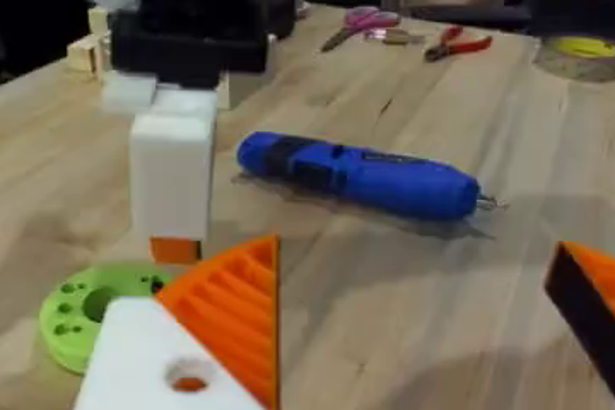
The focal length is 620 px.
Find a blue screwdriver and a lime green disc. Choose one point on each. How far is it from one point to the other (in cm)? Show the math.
Blue screwdriver: at (417, 188), depth ≈ 48.2 cm
Lime green disc: at (76, 303), depth ≈ 39.0 cm
Gap across the image ≈ 24.8 cm
Depth gap = 48.2 - 39.0 = 9.2 cm
Total distance = √(gap across the image² + depth gap²) = √(24.8² + 9.2²) = 26.5 cm
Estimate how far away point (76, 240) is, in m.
0.480
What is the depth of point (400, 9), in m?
1.503
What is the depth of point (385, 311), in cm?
41.5
